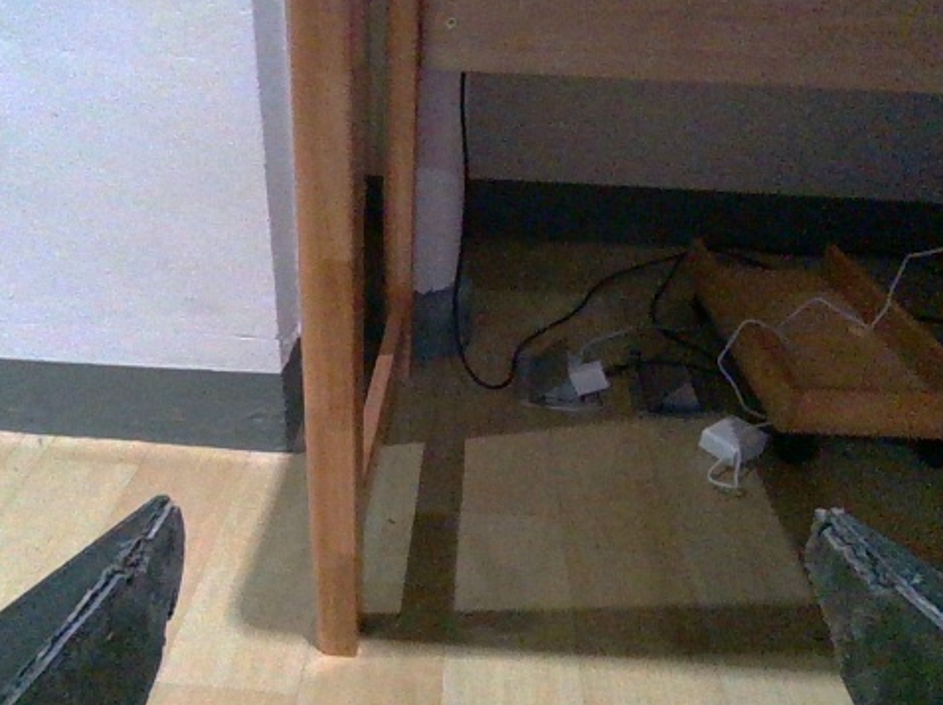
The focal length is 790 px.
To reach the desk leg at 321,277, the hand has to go left.
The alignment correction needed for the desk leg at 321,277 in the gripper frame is 2.8 inches left and 4.9 inches down.
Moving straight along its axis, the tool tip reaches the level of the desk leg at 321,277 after 14.5 inches.
